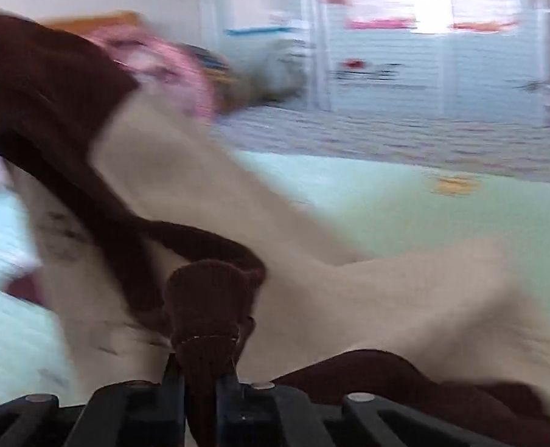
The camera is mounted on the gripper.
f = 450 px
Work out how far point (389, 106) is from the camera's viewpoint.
2.36 m
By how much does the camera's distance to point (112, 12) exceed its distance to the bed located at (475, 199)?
1.20 m
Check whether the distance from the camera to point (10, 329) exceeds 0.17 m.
yep
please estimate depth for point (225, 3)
2.52 m
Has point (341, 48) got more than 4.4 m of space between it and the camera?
nope
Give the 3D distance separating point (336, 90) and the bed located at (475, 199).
1.88 m
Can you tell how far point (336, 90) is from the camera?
2.46 m
